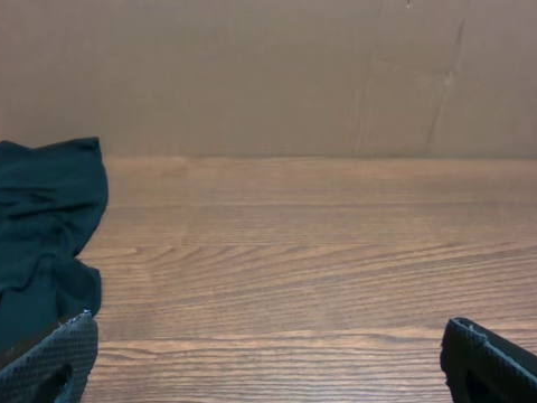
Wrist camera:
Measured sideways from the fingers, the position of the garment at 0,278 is 22 centimeters to the left.
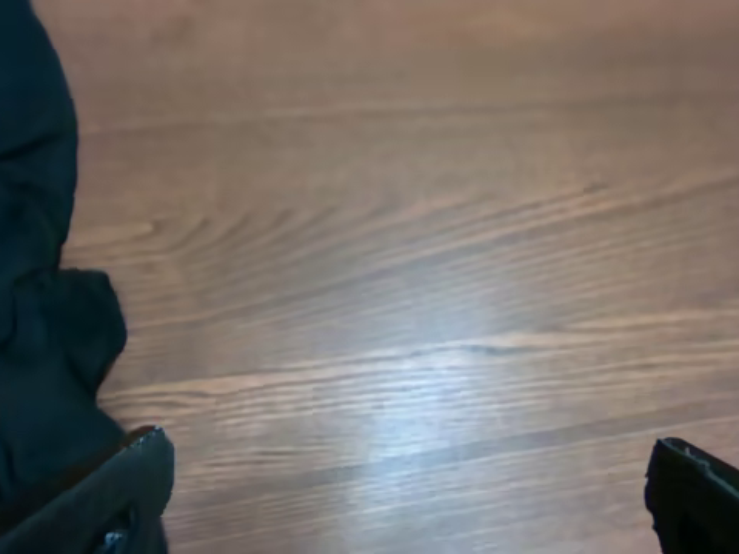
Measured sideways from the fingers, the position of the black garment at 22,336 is 23 centimeters to the left.
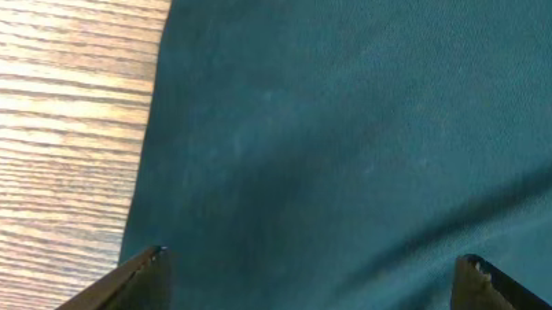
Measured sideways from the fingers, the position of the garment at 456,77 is 6 centimeters to the right.
